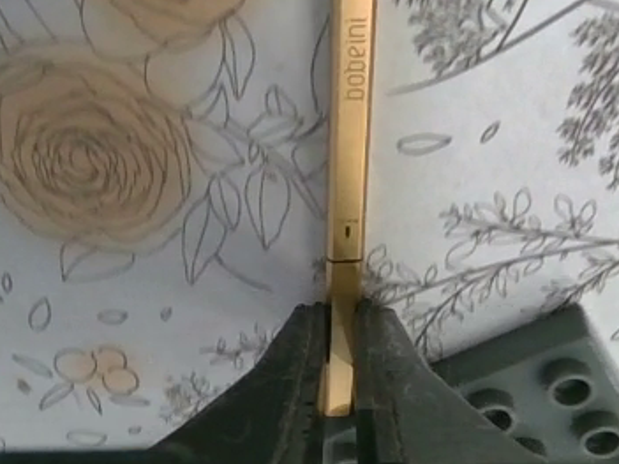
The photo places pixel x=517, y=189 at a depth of 13.1 centimetres.
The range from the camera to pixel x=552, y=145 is 12.6 centimetres.
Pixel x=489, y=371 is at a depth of 14.4 centimetres.
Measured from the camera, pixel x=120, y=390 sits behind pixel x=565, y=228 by 3.3 centimetres.
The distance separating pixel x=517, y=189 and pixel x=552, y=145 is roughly 1.0 centimetres.
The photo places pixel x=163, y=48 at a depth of 12.3 centimetres.
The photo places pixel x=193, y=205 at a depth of 13.9 centimetres.
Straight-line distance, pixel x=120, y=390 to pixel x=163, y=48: 7.9 centimetres.
